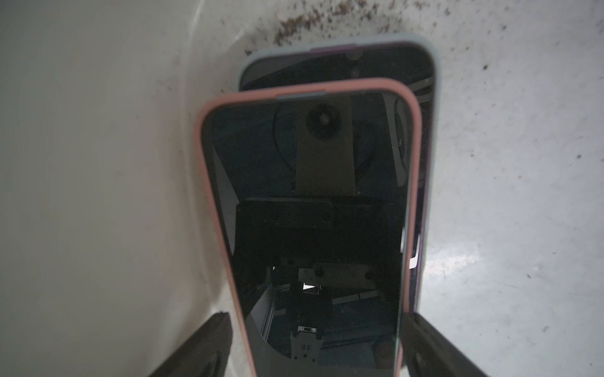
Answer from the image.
Question: Could you estimate how far the surface at <220, 22> is from the camera in cm? Return JSON.
Answer: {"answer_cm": 7.8}

Question: What distance separates the surface at <410, 170> from the camera in cm? Return JSON.
Answer: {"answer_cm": 7.6}

Question: What distance is the surface at <384, 256> from the camera at in cm? Return JSON.
Answer: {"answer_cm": 8.4}

